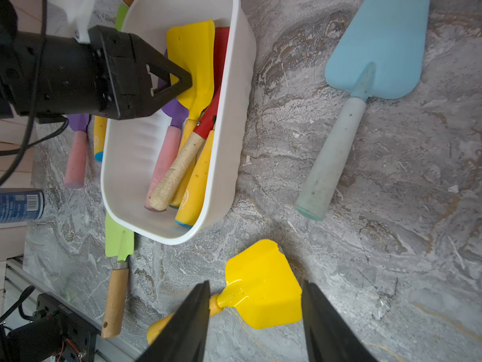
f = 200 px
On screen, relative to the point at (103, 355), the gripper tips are higher.
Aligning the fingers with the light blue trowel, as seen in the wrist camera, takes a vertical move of 9.2 centimeters up.
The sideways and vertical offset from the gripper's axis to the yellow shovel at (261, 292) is 0.3 centimeters to the right and 10.5 centimeters down.
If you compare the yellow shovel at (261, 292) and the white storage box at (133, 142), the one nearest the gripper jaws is the yellow shovel.
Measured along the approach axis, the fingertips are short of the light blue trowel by 14.0 centimeters.
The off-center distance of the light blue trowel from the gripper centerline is 10.2 centimeters to the right.
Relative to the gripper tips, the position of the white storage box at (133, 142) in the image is higher.
